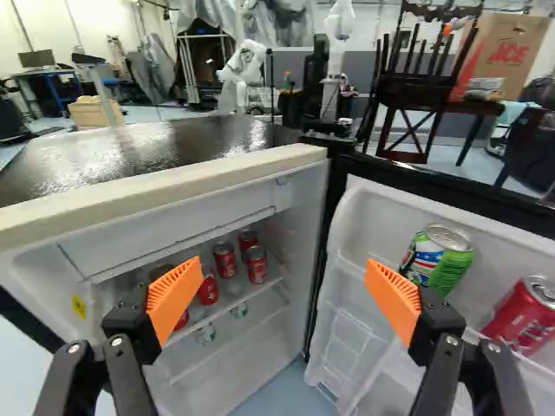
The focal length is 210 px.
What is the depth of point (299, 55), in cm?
276.6
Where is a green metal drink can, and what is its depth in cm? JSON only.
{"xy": [438, 257], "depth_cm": 24.6}
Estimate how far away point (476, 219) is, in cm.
24.3
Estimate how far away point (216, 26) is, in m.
3.765
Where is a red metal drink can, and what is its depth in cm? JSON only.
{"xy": [224, 255], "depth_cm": 56.1}
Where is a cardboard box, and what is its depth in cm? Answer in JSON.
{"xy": [507, 41], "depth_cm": 153.6}
